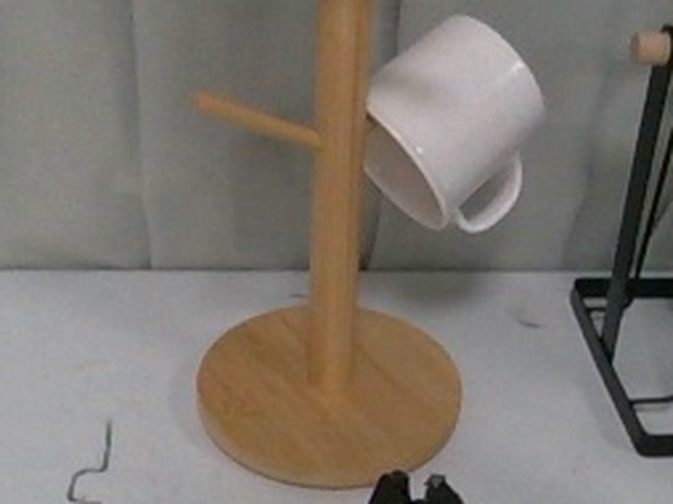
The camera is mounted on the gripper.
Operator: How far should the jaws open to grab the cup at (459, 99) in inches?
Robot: 3.4in
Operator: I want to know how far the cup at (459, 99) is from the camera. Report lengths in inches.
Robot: 17.2in
